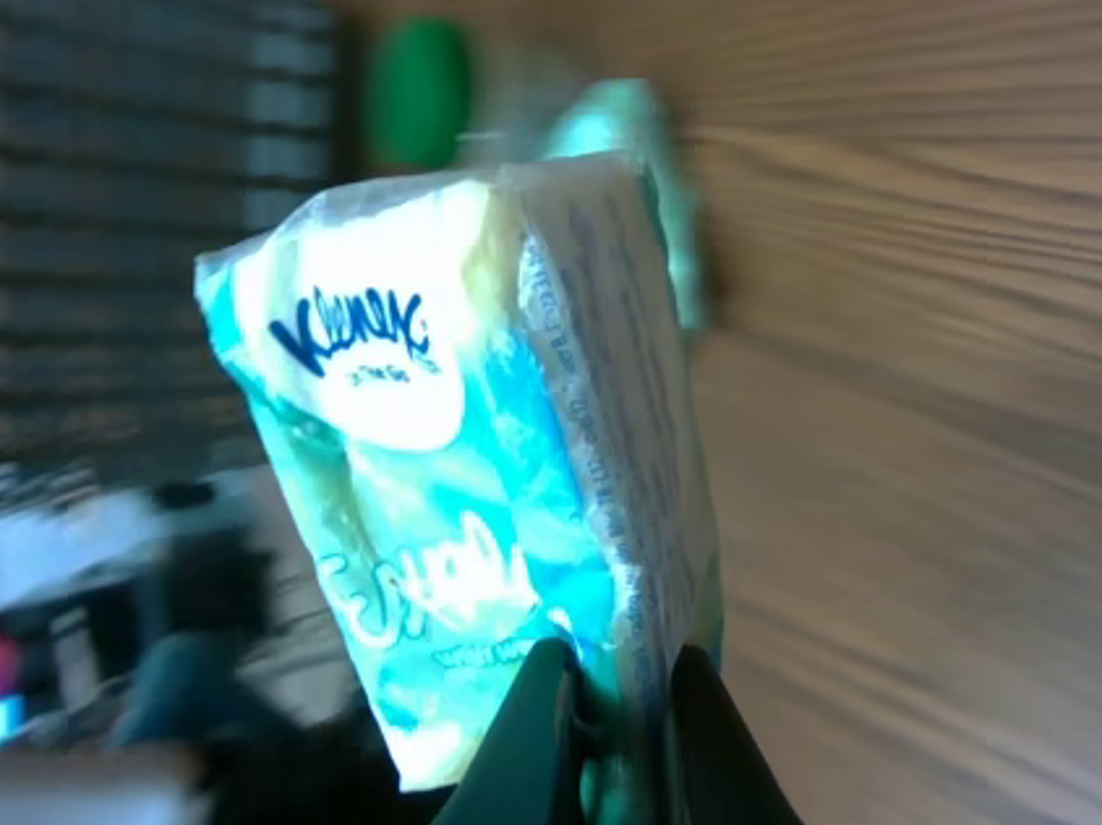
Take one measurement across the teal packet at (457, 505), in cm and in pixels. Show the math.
Real size ≈ 5.0 cm
Endpoints: (304, 538), (700, 455)
Apparent size = √((700 − 304)² + (538 − 455)²) = 405 px
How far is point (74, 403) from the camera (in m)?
0.530
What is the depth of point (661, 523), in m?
0.094
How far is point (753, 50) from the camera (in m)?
0.328
